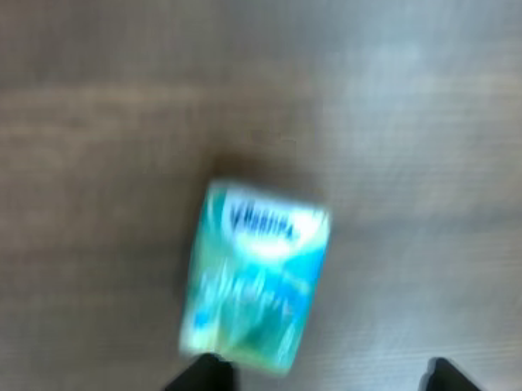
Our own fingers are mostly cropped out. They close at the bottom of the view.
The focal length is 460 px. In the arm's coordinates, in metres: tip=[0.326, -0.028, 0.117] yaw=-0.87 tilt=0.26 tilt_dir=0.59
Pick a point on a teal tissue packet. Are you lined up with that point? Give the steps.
Teal tissue packet: at (261, 239)
Going straight down, the gripper lands at: (315, 253)
Gap right in the picture ≈ -0.022 m
Gap up in the picture ≈ 0.007 m
Picture right, in the arm's axes = (cos(yaw), sin(yaw)) = (cos(-0.87), sin(-0.87)) = (0.645, -0.764)
Picture up, in the arm's axes = (-sin(yaw), cos(yaw)) = (0.764, 0.645)
Move = gap right · picture right + gap up · picture up = -0.022 · (0.645, -0.764) + 0.007 · (0.764, 0.645) = (-0.009, 0.021) m
Target = tip + move = (0.326, -0.028) + (-0.009, 0.021) = (0.317, -0.007) m
Length of the move = √((-0.009)² + 0.021²) = 0.023 m
Lined up (within 0.02 m)? 0.023 ≥ 0.02, so no
